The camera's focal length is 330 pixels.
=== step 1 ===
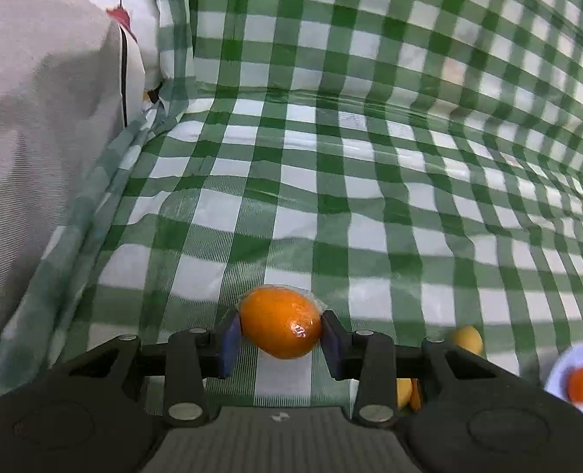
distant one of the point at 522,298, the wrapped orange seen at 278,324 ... The point at 522,298
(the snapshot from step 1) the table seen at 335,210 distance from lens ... 27 cm
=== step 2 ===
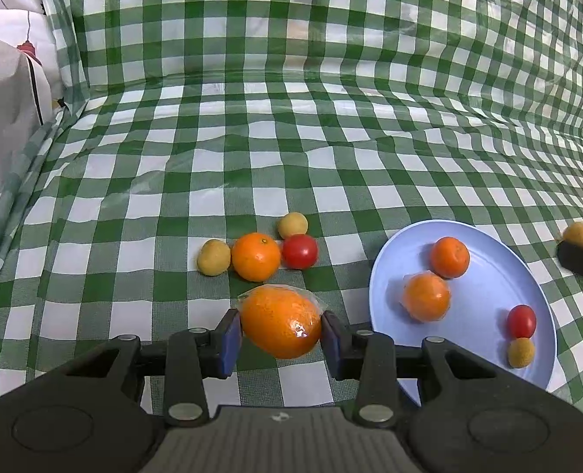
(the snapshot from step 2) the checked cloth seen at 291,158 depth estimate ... 34 cm
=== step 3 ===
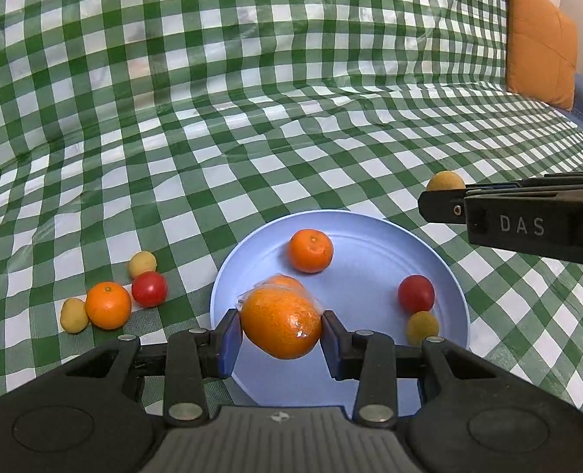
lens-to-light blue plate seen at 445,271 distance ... 25 cm
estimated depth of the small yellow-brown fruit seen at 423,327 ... 22 cm
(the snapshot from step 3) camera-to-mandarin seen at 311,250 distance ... 26 cm
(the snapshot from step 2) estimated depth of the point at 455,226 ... 28 cm
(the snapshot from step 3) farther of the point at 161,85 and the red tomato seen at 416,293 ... The point at 161,85
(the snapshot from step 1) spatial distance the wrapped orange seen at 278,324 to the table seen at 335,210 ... 15 cm
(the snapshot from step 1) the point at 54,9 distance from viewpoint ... 14 cm
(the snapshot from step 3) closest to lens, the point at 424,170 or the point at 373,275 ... The point at 373,275
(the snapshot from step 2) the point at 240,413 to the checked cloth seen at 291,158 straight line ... 31 cm
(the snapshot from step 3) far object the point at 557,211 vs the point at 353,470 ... The point at 557,211
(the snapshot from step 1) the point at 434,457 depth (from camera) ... 4 cm
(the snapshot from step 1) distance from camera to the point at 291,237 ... 24 cm
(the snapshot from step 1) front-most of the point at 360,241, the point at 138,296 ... The point at 138,296
